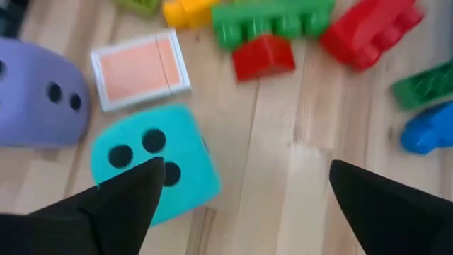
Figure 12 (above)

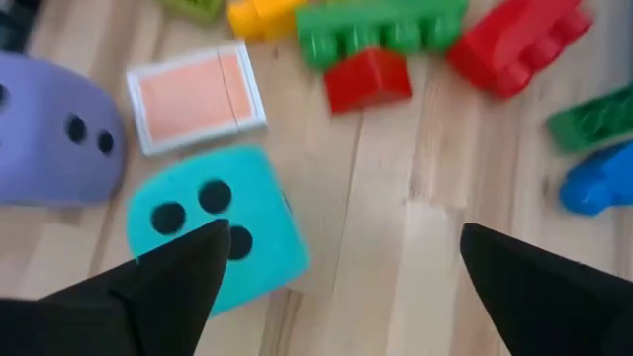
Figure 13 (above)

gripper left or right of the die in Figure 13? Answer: right
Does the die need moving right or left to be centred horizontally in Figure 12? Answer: right
